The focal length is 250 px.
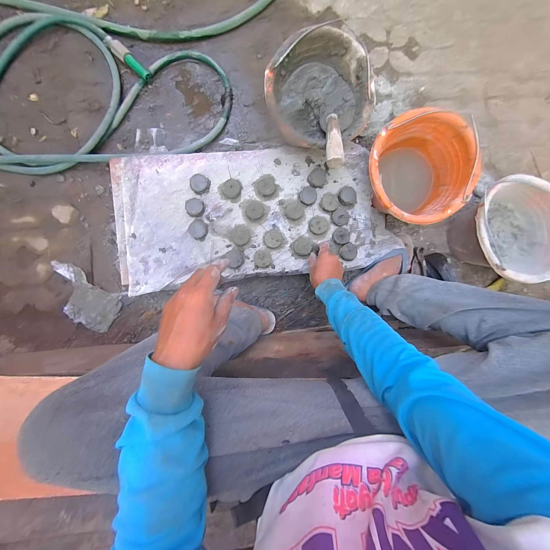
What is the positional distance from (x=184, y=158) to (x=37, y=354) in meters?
0.622

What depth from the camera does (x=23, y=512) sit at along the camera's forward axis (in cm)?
49.0

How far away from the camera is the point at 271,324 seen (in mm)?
686

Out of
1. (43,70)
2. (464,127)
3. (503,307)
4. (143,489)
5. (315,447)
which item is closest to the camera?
(143,489)

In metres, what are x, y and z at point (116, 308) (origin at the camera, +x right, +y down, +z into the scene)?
(-0.427, 0.089, 0.660)

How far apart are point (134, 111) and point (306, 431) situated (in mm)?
835

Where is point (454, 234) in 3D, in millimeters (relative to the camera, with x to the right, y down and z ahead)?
(529, -120, 722)

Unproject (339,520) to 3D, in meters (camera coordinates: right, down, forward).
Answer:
(0.061, 0.234, 0.235)

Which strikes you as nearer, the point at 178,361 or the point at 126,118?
the point at 178,361

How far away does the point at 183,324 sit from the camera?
0.277 meters

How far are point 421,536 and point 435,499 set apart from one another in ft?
0.118

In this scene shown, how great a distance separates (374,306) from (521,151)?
27.78 inches

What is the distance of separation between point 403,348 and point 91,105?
0.907m

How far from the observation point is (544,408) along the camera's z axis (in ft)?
1.118

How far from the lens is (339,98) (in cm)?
60.4

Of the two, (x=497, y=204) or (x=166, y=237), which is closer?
(x=166, y=237)

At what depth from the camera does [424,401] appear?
292 mm

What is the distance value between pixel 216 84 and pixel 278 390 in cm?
77.3

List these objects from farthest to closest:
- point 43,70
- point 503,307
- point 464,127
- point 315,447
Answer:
point 43,70 → point 464,127 → point 503,307 → point 315,447

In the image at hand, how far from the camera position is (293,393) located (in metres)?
0.386

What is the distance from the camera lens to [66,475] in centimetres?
26.9

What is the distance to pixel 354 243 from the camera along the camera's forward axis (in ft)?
2.145

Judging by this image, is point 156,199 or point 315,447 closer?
point 315,447
